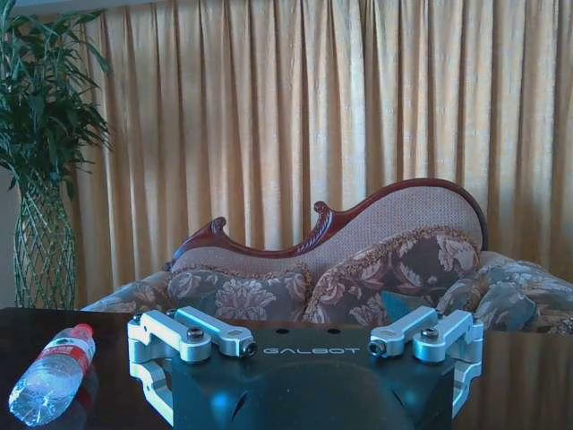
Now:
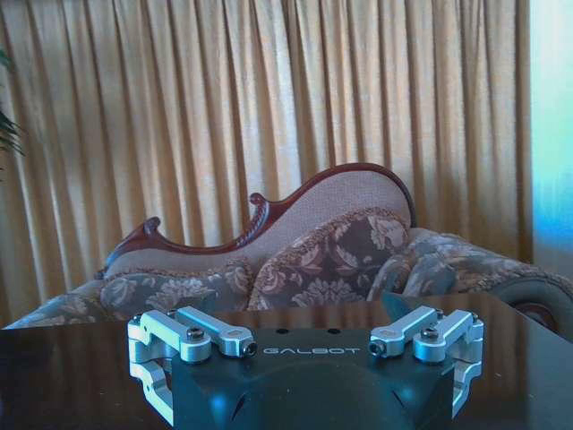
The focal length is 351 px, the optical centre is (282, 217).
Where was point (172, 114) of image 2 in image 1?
[244, 119]
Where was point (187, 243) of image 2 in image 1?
[248, 244]
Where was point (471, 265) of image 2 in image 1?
[554, 300]
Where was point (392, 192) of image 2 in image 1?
[464, 211]
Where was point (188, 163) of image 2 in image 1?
[255, 167]
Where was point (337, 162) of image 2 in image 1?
[406, 176]
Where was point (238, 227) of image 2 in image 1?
[299, 234]
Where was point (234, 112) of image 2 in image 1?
[303, 120]
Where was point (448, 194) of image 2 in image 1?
[526, 217]
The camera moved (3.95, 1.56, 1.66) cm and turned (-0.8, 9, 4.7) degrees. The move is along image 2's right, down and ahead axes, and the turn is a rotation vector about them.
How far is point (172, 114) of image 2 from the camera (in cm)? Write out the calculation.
Match in image 1: (244, 119)
Lens distortion: small
Corrected for the turn = (244, 119) rotated by (0.8, -9, -4.7) degrees = (178, 116)
Disparity in x = 178 - 172 = 6 px, too small to triangulate
Estimated depth ≈ 229.2 cm
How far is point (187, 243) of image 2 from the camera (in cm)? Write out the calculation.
Match in image 1: (248, 244)
Lens distortion: small
Corrected for the turn = (248, 244) rotated by (0.8, -9, -4.7) degrees = (193, 245)
Disparity in x = 193 - 187 = 6 px, too small to triangulate
Estimated depth ≈ 238.8 cm
